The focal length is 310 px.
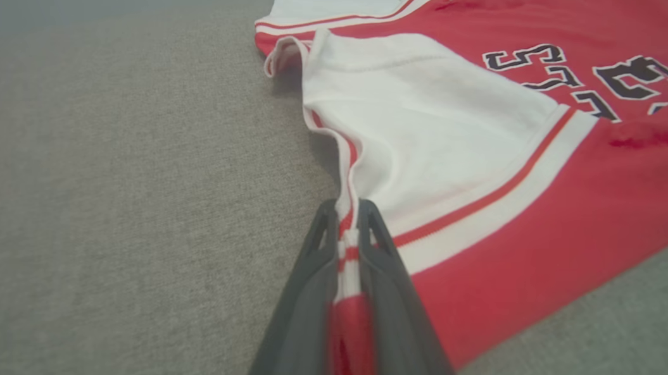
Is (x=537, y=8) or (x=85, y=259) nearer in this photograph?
(x=85, y=259)

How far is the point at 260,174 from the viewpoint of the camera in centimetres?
14.3

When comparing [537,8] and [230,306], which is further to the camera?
[537,8]

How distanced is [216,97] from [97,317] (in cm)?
12.0

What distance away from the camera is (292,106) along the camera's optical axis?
0.173m

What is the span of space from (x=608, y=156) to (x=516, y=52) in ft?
0.330

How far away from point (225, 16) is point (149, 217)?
8.08 inches

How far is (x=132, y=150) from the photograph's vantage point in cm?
15.4

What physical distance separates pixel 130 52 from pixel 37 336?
0.191 metres

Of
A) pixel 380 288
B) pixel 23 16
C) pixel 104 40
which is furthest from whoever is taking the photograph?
pixel 23 16

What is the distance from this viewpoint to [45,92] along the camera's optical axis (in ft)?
0.623

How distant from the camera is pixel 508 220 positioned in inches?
4.70

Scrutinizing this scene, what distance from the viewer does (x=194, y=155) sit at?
15.0 centimetres

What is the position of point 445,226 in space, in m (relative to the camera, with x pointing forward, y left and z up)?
(0.118, -0.043, -0.015)

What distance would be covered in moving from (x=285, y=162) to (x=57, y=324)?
101mm

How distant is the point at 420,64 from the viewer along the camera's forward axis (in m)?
0.166

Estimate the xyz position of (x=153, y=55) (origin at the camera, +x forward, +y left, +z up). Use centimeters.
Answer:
(21.6, 12.2, 9.0)

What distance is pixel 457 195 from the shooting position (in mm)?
125

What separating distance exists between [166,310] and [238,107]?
0.107 meters

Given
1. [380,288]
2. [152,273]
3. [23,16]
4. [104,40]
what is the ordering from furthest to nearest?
[23,16], [104,40], [152,273], [380,288]

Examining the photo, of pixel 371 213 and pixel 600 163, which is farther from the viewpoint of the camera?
pixel 600 163

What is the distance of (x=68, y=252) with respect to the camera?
12.2 centimetres

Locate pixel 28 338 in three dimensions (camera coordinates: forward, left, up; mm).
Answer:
(104, 102, -50)
